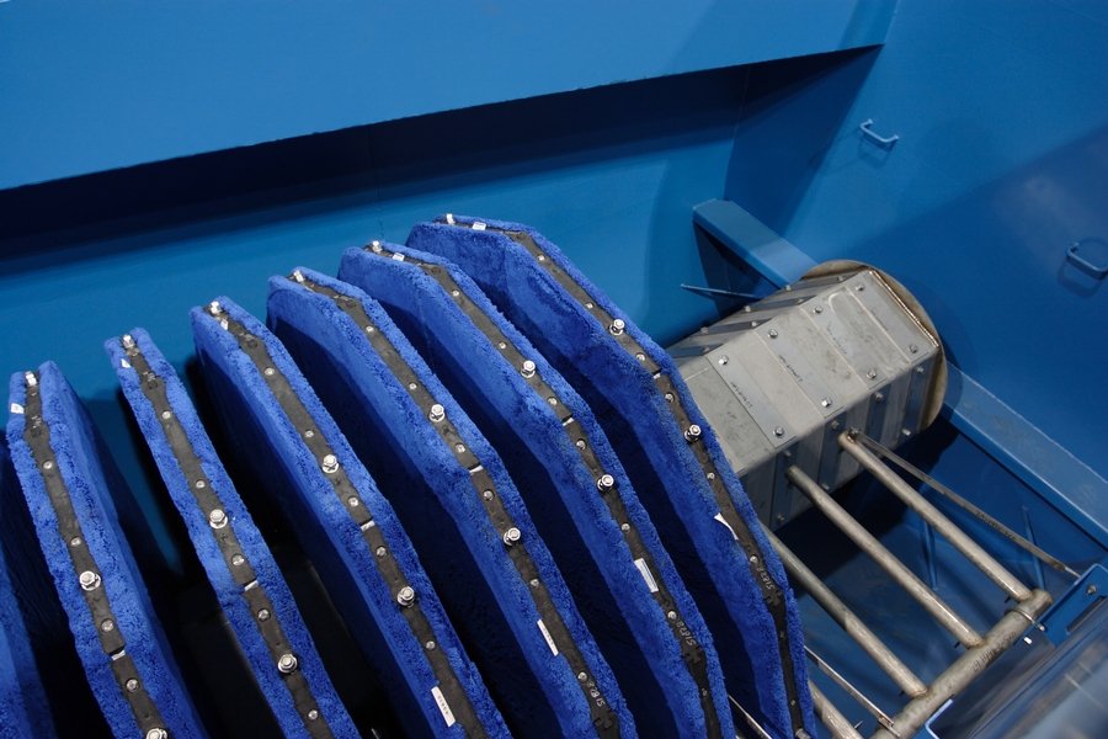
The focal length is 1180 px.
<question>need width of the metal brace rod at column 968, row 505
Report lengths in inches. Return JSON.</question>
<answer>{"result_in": 1}</answer>
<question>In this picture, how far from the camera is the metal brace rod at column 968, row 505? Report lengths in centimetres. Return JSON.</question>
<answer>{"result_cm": 318}</answer>
